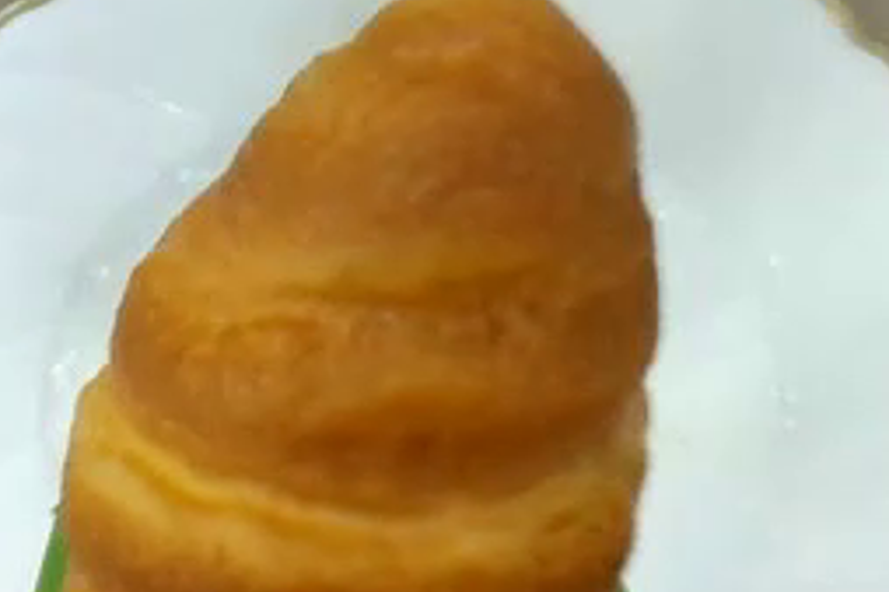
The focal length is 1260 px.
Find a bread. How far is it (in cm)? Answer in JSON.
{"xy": [362, 425], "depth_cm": 9.6}
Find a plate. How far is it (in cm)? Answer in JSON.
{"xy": [838, 362], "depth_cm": 20.9}
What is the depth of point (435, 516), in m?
0.097
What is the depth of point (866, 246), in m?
0.198
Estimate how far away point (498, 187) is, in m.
0.097
